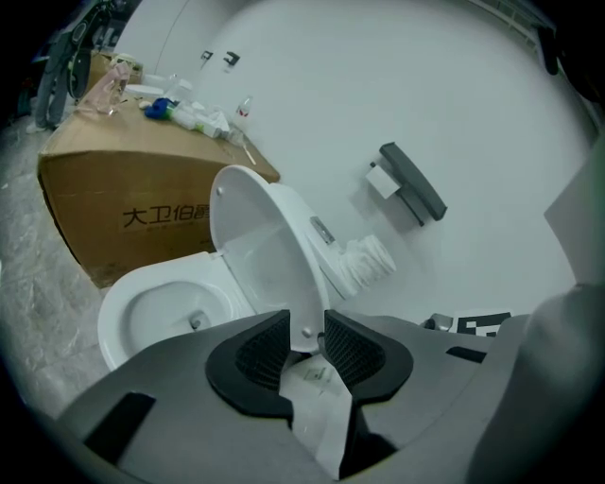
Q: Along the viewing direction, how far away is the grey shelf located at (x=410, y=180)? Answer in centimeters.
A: 34.3 centimeters
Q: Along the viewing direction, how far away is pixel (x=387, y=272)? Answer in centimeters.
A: 27.1 centimeters
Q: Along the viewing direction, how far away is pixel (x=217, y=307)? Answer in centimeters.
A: 41.4 centimeters
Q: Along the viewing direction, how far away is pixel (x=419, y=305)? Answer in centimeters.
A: 45.6 centimeters
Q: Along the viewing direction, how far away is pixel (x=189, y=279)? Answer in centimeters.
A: 34.3 centimeters
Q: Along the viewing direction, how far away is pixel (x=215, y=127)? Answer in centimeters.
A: 42.2 centimeters
